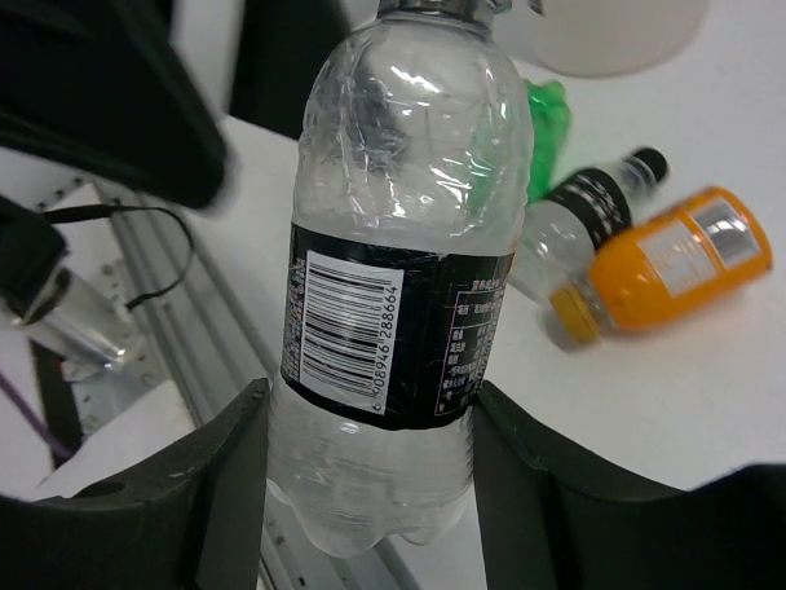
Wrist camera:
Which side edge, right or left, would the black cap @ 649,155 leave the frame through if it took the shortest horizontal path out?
right
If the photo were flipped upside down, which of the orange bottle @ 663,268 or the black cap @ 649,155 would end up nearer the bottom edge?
the black cap
